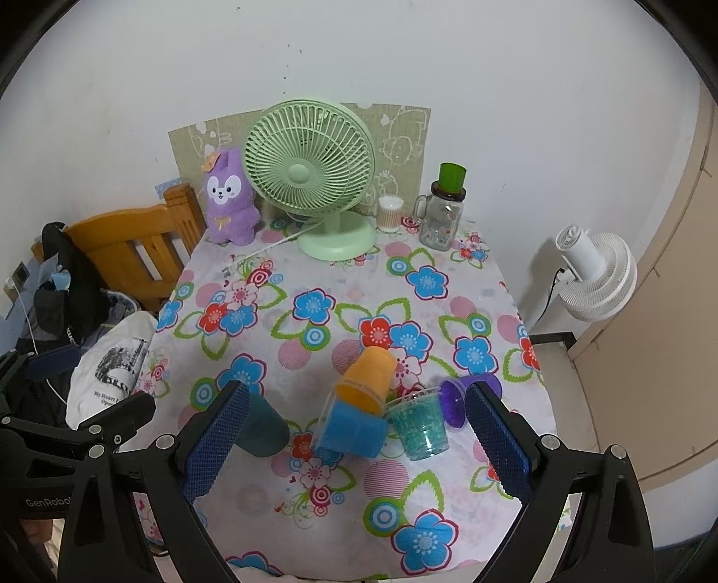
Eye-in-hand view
If you measured from the camera, would pixel (366, 282) or pixel (292, 127) be closer?
I'd say pixel (292, 127).
How far off is pixel (248, 275) from whoever took this picture in inches? Round it.
It's about 21 inches away.
What's the range from the camera to pixel (217, 368) in inches? Round it.
I'd estimate 16 inches.
